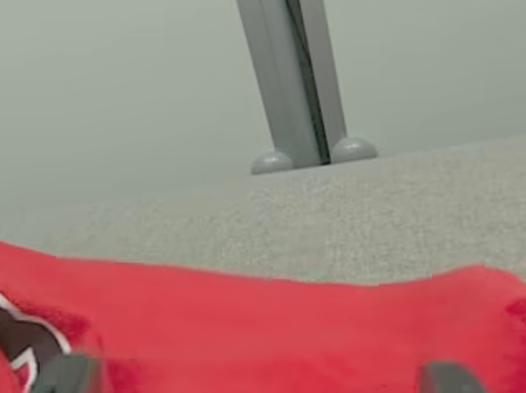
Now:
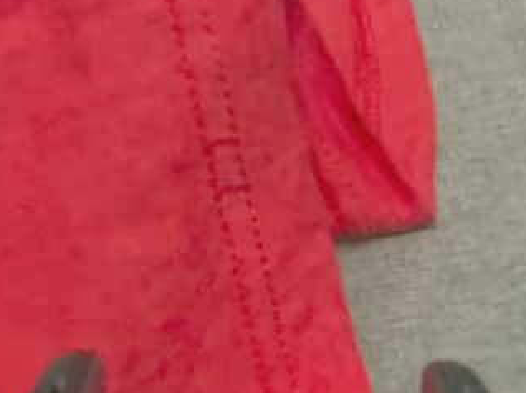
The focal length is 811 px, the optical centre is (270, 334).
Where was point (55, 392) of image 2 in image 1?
on the gripper
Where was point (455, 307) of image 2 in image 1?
out of view
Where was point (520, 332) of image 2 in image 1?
out of view
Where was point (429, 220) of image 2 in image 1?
out of view
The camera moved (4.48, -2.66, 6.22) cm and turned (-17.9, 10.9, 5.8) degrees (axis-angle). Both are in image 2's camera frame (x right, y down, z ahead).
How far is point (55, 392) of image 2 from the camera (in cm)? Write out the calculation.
Same point in image 1: it moves with the camera, so can't triangulate
Estimated depth ≈ 9.7 cm
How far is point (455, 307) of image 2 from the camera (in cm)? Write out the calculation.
Same point in image 1: out of view, so can't triangulate
Estimated depth ≈ 14.2 cm
